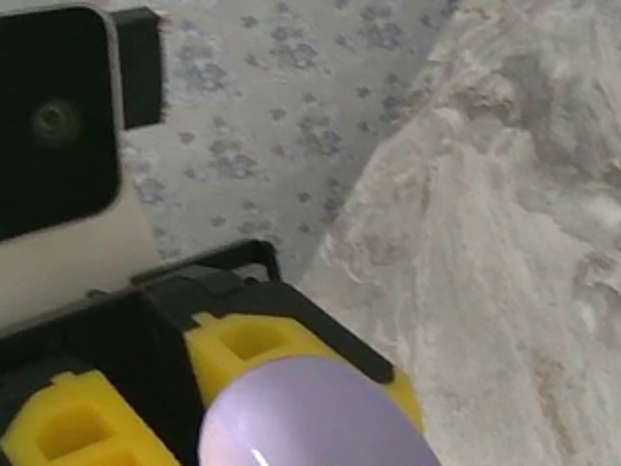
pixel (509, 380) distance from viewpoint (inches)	18.1
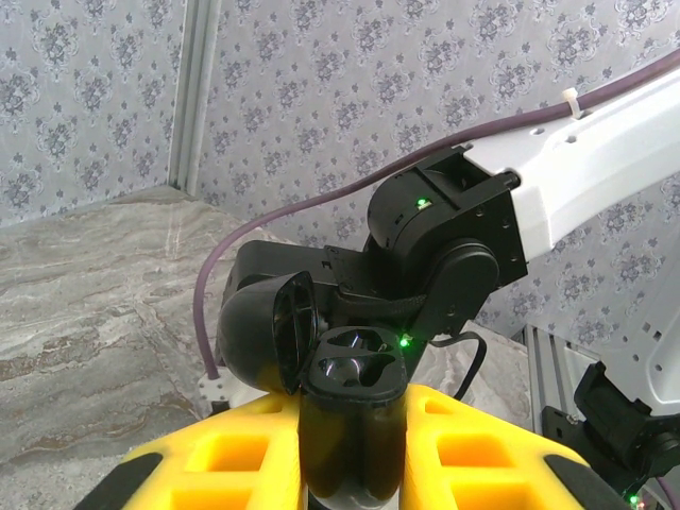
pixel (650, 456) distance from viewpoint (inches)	14.3
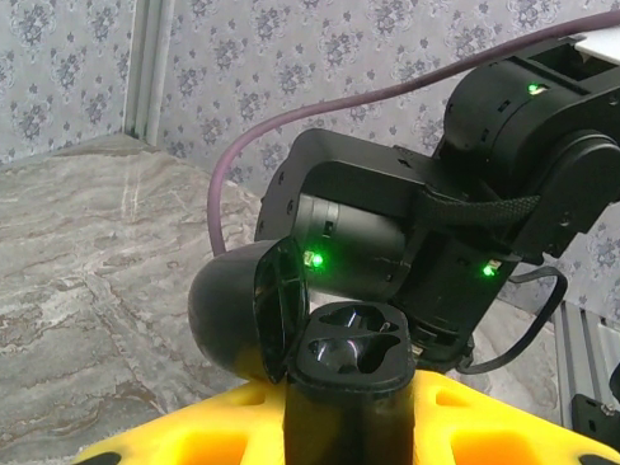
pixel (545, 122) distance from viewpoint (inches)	7.3
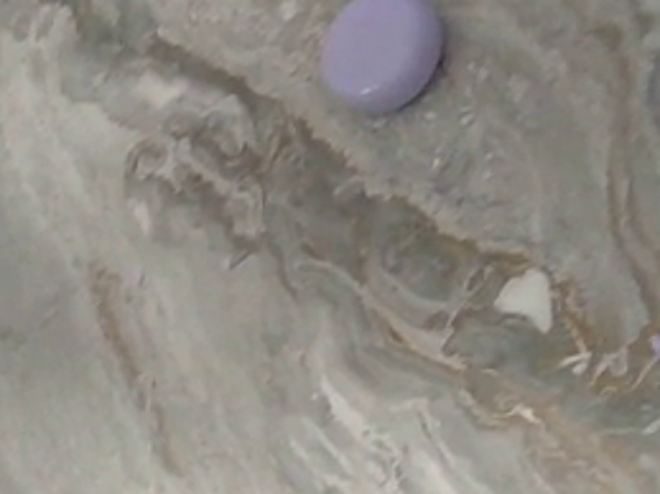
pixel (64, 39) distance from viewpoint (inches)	21.4
